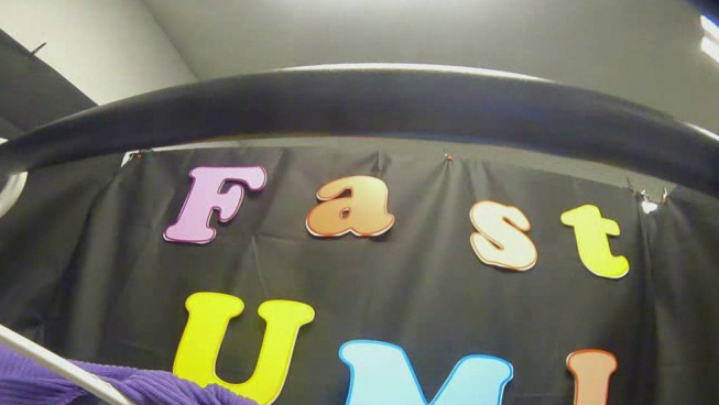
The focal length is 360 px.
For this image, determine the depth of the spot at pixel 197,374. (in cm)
62.9 cm

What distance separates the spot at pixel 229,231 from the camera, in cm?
98.6 cm

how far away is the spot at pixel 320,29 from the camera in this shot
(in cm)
205.6 cm

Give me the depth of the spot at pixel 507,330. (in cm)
68.9 cm

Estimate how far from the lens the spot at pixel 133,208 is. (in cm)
105.6 cm

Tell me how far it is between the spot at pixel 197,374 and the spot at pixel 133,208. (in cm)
74.1 cm

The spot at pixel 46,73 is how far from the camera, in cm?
84.1 cm

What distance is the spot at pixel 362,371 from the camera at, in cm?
61.4 cm

